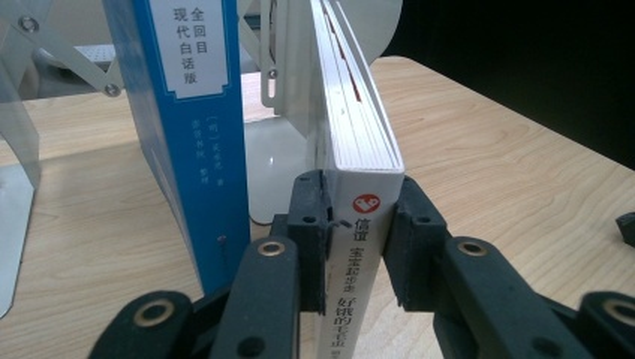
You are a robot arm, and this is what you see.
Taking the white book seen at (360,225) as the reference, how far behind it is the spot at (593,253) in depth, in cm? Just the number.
14.9

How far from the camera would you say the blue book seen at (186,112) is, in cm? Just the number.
10.9

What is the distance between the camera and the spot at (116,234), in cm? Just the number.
20.7

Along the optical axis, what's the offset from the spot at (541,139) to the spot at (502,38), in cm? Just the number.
67.9

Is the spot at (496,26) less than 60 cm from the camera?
No

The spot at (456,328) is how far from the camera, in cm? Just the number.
6.8

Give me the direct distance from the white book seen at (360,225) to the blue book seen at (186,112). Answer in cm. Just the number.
6.9

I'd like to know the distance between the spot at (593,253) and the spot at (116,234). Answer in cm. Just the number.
33.3

